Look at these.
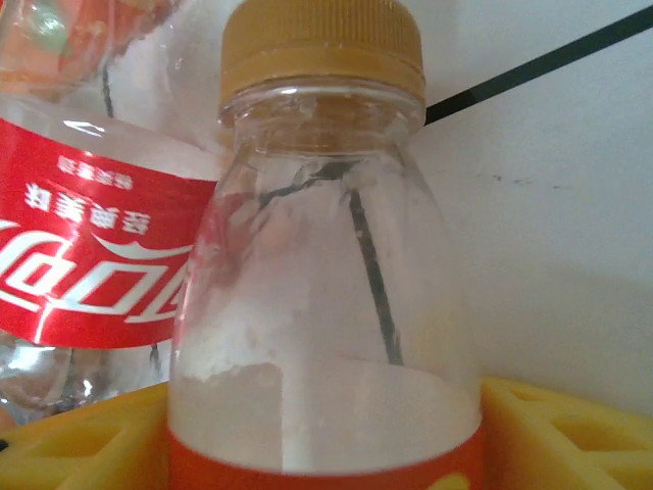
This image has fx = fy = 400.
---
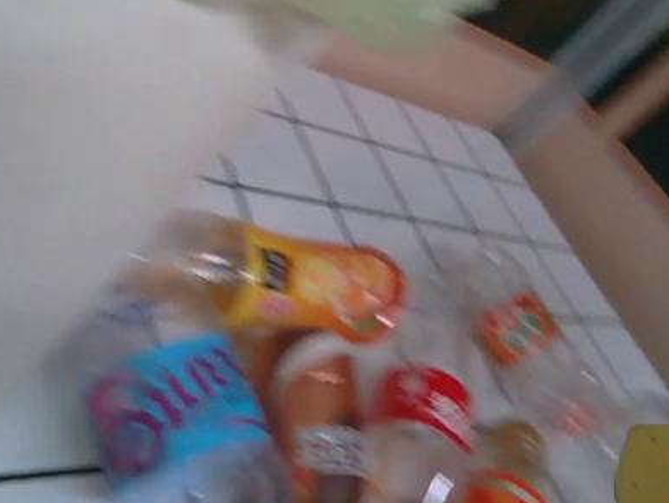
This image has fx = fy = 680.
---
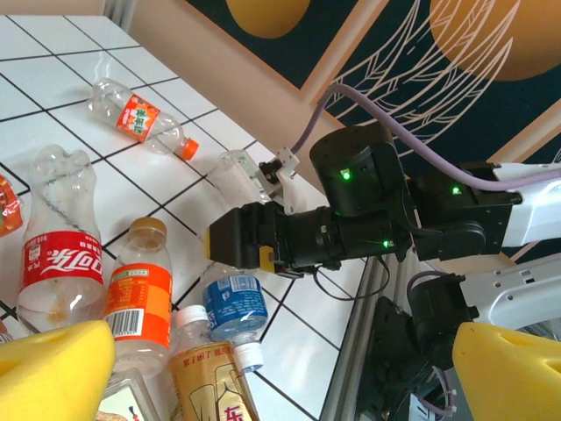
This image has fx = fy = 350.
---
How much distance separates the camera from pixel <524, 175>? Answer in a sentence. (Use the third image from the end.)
Pixel <524, 175> sits 3.4 inches from the camera.

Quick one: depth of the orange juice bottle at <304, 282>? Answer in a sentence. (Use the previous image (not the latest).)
The orange juice bottle at <304, 282> is at a depth of 15.2 inches.

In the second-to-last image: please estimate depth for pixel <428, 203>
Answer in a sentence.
The range from the camera to pixel <428, 203> is 26.6 inches.

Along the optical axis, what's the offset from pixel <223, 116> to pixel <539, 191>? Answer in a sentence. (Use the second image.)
Depth-wise, pixel <539, 191> exceeds pixel <223, 116> by 30.9 inches.

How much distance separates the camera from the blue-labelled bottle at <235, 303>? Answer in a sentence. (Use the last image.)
The depth of the blue-labelled bottle at <235, 303> is 13.7 inches.

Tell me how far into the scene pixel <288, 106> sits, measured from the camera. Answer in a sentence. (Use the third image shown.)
The estimated depth of pixel <288, 106> from the camera is 27.6 inches.

